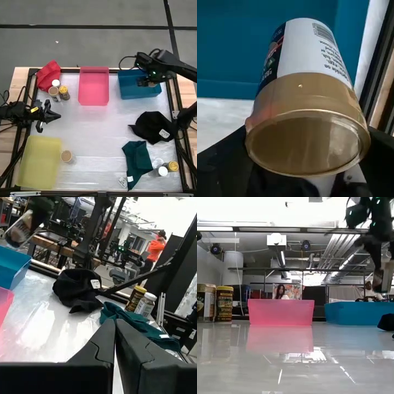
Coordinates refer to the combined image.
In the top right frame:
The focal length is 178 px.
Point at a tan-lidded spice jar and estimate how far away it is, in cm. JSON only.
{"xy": [302, 82], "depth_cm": 8.9}
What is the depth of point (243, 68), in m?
0.255
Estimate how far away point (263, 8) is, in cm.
24.2
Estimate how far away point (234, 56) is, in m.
0.249
